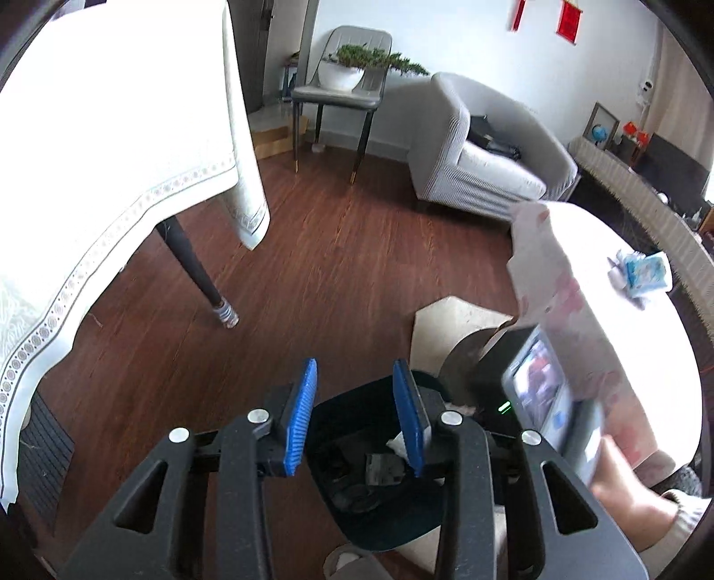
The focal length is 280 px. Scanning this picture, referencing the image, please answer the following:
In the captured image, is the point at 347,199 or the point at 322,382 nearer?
the point at 322,382

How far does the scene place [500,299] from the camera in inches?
36.65

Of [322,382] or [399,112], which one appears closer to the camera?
[322,382]

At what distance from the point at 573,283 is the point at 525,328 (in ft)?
0.325

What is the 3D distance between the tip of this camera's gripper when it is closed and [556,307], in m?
0.215

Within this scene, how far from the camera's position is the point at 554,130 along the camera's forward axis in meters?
1.139

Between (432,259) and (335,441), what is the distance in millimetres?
733

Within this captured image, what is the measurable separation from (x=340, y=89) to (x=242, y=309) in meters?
1.101

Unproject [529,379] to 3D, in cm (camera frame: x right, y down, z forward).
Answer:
(10.8, 5.2, 14.0)

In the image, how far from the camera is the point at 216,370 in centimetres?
60.3

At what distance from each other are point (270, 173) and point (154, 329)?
0.956m

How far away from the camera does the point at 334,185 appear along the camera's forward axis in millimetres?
1240

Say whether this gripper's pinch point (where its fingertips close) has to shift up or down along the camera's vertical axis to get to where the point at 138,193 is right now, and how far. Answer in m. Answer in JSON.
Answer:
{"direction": "up", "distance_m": 0.147}

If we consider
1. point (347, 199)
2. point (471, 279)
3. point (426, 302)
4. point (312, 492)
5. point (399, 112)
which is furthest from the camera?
point (399, 112)

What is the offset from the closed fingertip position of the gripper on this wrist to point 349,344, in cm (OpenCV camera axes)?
(-1.4, 9.4, 58.9)

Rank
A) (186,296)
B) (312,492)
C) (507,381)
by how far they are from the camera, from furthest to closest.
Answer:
(186,296)
(312,492)
(507,381)

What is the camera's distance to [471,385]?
14.6 cm

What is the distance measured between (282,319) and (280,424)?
0.679 metres

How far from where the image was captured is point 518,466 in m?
0.061

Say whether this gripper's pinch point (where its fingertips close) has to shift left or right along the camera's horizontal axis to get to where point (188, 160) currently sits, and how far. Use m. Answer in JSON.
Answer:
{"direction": "left", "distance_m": 0.201}

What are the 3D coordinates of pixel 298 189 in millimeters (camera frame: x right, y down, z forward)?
(-256, -488, 1174)

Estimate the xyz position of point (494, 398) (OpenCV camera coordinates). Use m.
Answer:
(0.079, 0.058, 0.133)

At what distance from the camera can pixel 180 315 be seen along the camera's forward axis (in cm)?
67.6

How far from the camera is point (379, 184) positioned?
51.81 inches

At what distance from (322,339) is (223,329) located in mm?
276

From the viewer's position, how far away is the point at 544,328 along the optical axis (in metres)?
0.221
